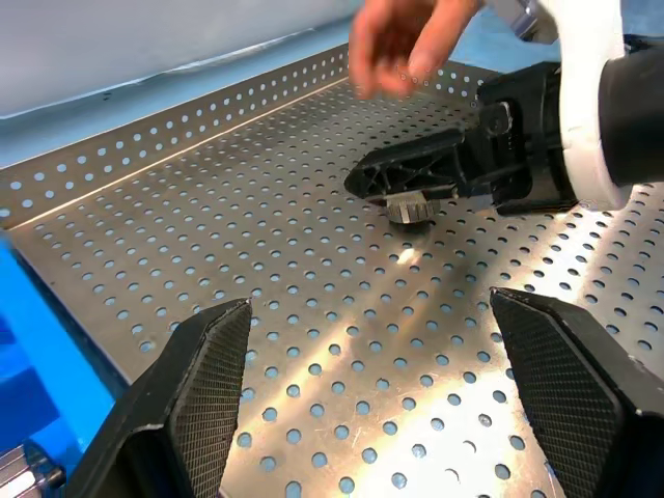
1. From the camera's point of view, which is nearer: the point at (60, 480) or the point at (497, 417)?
the point at (60, 480)
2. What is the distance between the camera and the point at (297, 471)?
around 16.9cm
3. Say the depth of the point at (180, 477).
around 6.3cm
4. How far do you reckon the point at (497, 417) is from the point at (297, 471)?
around 9.2cm
